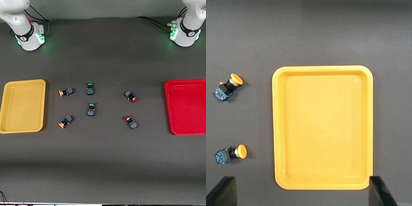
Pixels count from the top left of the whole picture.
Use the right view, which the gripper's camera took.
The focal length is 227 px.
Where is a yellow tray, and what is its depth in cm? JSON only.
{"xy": [323, 127], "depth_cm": 62.8}
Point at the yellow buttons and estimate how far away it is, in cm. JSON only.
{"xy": [229, 88], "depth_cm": 60.7}
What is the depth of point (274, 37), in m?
0.62
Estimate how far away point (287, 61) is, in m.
0.62
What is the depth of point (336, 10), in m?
0.61
